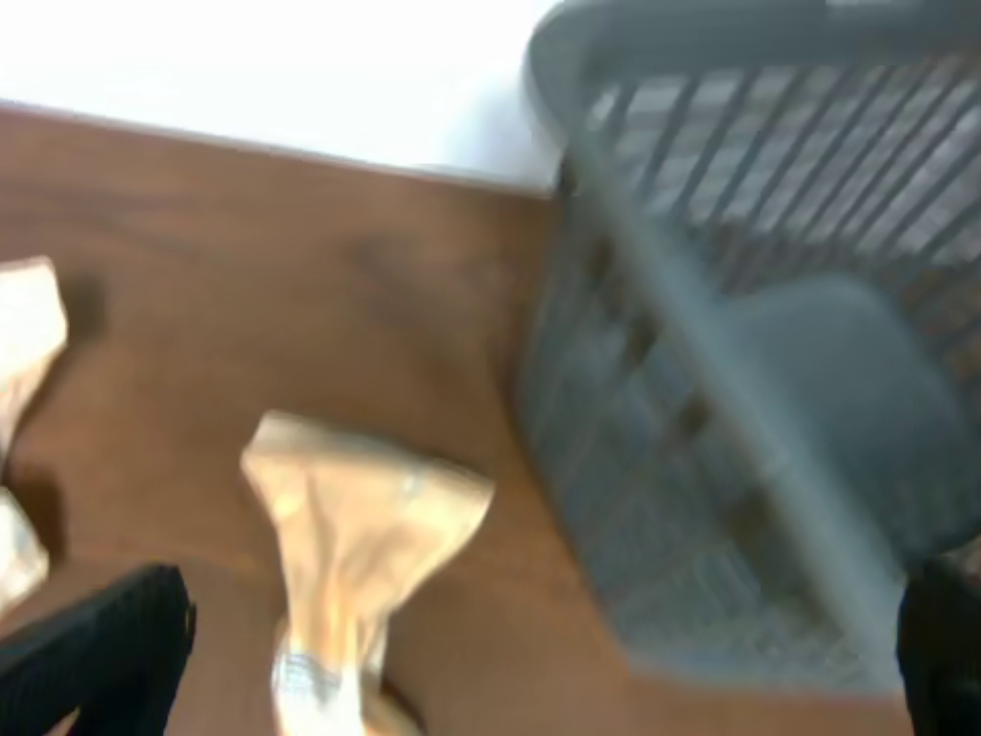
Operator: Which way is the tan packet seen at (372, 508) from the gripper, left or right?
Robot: Left.
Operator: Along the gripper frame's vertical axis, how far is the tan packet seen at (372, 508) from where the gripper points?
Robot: 16.9 centimetres down.
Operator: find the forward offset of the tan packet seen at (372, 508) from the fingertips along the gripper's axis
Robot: 23.9 centimetres.
